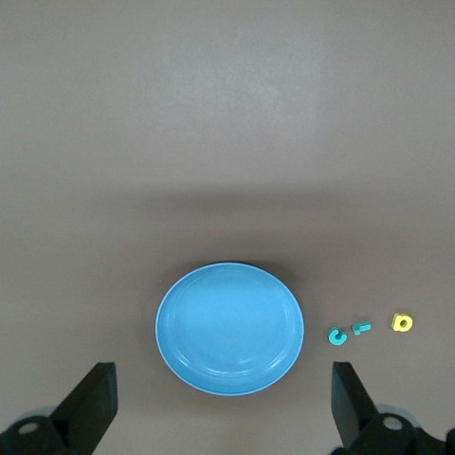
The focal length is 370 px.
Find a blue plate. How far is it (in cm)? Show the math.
Location: (229, 326)
Endpoints: (180, 279), (279, 378)
Apparent size = sqrt((279 - 180)^2 + (378 - 279)^2) = 140 px
True size: about 19.5 cm
Depth = focal length * true size / apparent size = 370 * 19.5 / 140 = 51.5 cm
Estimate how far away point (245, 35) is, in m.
0.42
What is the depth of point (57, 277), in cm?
49.5
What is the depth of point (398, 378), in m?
0.54
